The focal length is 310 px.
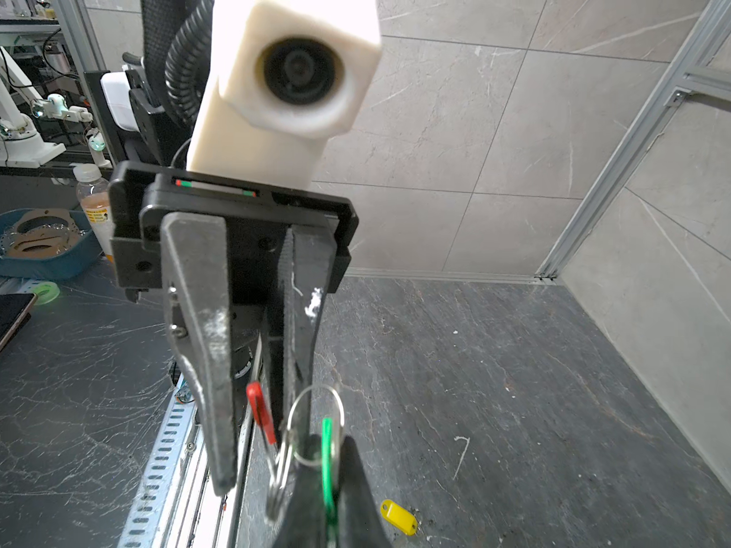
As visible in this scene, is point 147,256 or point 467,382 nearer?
point 147,256

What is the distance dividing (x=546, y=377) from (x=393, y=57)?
2.016ft

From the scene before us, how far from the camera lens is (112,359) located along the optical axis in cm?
48.3

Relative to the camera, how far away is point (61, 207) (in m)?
0.831

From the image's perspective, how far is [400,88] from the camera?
0.587 metres

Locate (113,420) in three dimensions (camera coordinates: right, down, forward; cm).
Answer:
(-37.7, 20.5, 42.0)

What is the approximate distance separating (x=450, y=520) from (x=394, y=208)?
0.553 meters

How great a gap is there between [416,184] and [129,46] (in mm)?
585

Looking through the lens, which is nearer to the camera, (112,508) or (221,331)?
(221,331)

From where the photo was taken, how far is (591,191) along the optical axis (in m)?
0.766

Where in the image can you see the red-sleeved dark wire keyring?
[258,414]

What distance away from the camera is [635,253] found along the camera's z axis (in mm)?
699

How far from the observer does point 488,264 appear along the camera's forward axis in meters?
0.872

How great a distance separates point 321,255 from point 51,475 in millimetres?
523

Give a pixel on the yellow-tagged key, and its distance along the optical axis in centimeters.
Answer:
(399, 517), 40.4 centimeters

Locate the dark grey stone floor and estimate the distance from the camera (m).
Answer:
(532,403), 0.567 m

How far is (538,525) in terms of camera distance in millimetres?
434

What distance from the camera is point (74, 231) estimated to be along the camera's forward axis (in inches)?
24.38

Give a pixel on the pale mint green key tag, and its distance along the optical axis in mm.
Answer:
[328,455], 77 mm

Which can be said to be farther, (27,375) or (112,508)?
(27,375)

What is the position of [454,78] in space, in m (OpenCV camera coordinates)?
(0.161, -0.339, 0.589)
